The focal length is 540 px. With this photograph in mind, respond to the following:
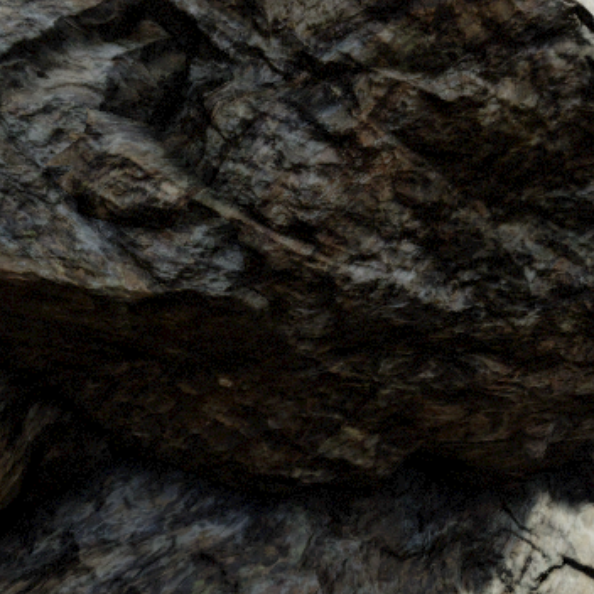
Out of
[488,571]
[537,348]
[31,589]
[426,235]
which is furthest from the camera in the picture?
[488,571]

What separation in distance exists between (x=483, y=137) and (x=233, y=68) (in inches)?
47.6

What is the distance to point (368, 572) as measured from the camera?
11.6ft

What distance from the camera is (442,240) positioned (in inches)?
98.6

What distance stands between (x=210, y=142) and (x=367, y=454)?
2033mm

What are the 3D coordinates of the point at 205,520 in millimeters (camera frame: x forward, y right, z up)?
(3435, -545, -1307)

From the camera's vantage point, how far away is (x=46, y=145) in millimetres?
2315

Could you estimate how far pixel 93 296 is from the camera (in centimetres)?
239

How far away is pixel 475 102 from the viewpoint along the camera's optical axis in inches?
82.4

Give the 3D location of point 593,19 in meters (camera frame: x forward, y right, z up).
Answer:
(2.09, 1.23, 1.15)

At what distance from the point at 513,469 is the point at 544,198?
2046 millimetres

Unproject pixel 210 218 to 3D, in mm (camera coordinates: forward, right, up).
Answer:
(2384, -385, 361)

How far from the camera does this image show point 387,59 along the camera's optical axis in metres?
2.30

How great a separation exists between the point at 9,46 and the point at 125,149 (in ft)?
2.35

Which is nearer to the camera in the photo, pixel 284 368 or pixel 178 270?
pixel 178 270

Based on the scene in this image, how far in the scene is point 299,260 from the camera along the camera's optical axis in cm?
237

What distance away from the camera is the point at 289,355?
283 centimetres

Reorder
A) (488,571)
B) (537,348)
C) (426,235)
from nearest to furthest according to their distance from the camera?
(426,235), (537,348), (488,571)

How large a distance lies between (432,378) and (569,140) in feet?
4.60

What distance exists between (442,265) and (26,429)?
248 centimetres

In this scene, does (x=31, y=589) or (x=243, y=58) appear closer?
(x=243, y=58)

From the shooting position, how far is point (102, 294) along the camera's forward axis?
2.37 meters

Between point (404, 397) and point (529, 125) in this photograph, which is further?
point (404, 397)
